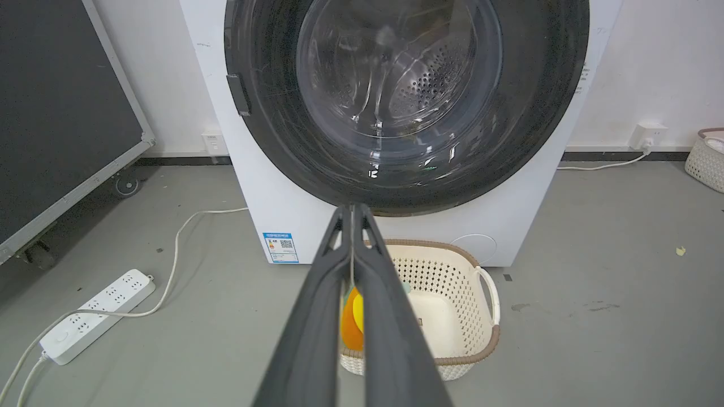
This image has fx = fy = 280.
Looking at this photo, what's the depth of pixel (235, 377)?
Pixel (235, 377) sits about 53.7 cm away.

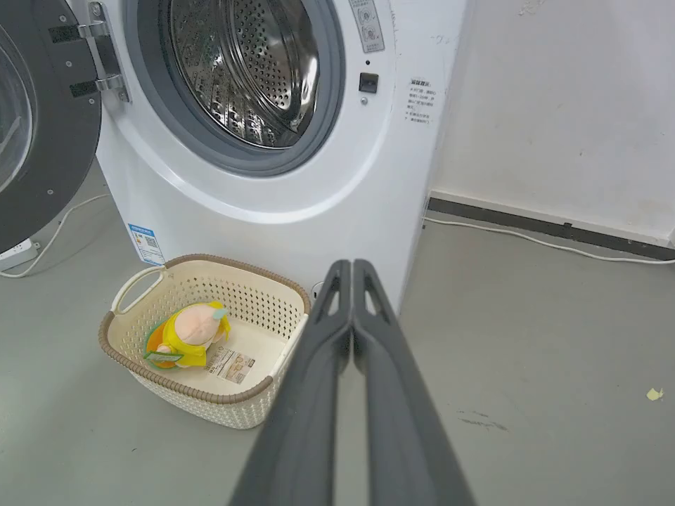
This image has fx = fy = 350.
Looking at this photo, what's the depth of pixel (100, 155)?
Pixel (100, 155) sits about 64.3 cm away.

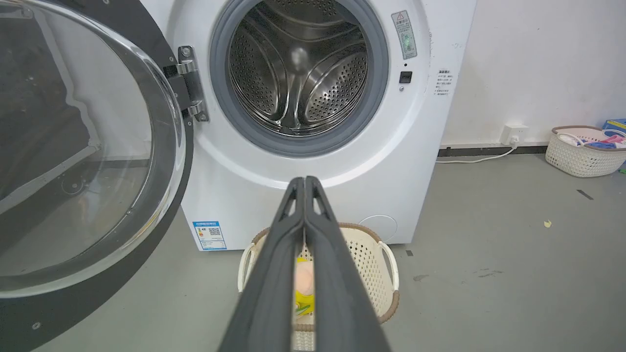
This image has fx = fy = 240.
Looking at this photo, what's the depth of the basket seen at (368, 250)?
The basket seen at (368, 250) sits about 57.0 cm away.

